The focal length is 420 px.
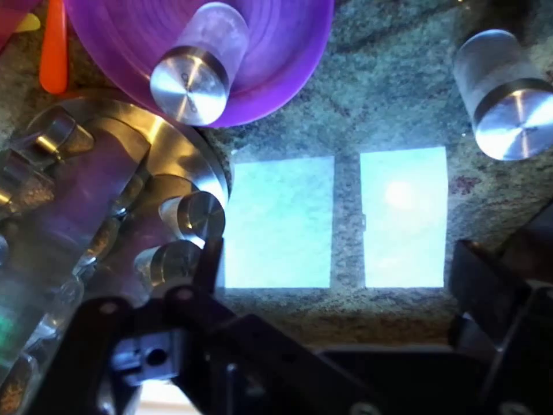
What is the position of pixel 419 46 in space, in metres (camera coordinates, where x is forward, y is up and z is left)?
(0.298, 0.111, -0.099)

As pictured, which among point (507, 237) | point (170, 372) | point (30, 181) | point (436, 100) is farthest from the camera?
point (507, 237)

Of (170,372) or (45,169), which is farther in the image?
(45,169)

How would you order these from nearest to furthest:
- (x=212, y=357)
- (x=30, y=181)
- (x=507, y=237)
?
(x=212, y=357), (x=30, y=181), (x=507, y=237)

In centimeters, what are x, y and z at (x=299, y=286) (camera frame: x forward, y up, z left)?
(49.8, -9.3, -2.7)

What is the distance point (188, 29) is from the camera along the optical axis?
0.265 m

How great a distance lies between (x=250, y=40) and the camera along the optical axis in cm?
30.6

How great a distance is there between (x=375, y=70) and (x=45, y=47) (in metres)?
0.261

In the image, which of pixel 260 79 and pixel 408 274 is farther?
pixel 408 274

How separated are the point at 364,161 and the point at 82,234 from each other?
0.760 ft

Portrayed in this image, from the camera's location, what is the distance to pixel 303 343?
0.579 meters

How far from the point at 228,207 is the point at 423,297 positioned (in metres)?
0.239

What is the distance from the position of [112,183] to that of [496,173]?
1.009ft

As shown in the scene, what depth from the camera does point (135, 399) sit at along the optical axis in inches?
4.46

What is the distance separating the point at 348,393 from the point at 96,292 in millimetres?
247

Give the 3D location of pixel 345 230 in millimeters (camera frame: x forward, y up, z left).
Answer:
(427, -23, -69)

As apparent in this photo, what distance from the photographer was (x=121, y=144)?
331mm

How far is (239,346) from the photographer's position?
0.287 ft

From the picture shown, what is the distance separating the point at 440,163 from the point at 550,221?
0.109m

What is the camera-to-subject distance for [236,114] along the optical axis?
0.335 m

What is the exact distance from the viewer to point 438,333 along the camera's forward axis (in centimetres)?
51.9

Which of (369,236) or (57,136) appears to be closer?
(57,136)

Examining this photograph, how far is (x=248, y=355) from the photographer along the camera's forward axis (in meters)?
0.085
